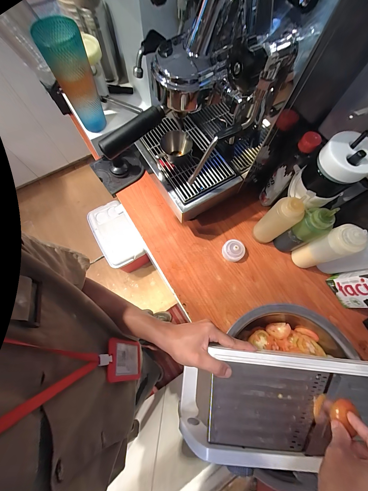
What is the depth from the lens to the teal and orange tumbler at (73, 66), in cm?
42.4
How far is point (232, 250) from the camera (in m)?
0.480
